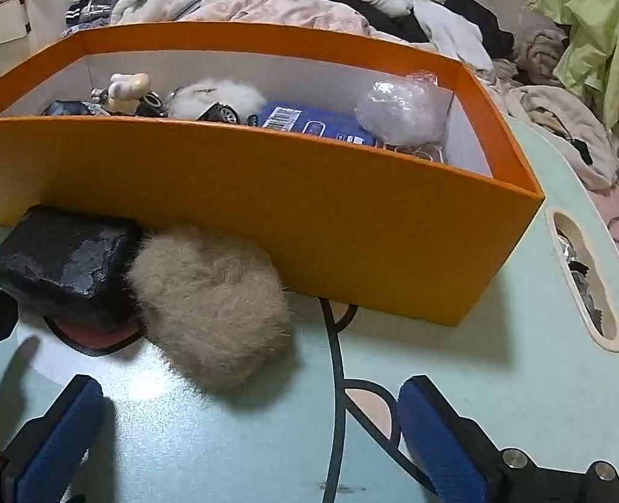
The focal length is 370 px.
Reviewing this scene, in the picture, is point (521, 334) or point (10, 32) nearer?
point (521, 334)

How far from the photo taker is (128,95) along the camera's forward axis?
0.18m

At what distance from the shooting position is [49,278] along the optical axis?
3.93 inches

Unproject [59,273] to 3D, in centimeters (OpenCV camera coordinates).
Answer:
(-8.1, 0.6, 10.2)

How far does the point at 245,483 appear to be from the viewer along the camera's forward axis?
3.65 inches

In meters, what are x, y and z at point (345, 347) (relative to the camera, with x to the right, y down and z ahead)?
(0.013, 0.034, 0.129)

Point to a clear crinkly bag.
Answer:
(402, 110)

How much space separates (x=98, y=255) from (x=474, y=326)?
145 millimetres

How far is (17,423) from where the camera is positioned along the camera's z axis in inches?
3.44

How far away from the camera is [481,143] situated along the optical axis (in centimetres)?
14.7

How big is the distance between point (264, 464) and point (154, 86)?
9.25 inches

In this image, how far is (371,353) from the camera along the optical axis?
129mm

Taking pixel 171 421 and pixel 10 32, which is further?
pixel 10 32

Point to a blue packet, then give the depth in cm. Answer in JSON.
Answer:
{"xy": [311, 122], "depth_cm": 18.8}

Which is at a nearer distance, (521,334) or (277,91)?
(521,334)

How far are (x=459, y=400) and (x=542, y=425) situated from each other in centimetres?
4.1

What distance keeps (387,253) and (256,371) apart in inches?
2.26

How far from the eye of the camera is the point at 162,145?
0.10 m

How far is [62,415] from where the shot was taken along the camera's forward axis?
2.87 inches
